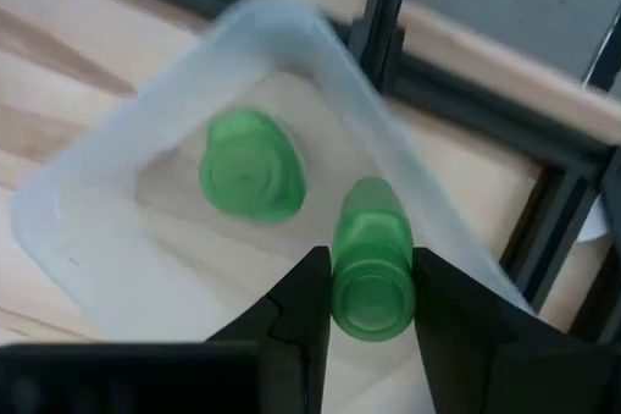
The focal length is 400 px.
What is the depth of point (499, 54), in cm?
19.8
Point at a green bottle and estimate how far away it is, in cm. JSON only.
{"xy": [372, 241], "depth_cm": 9.8}
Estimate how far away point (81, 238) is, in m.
0.20
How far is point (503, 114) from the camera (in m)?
0.18
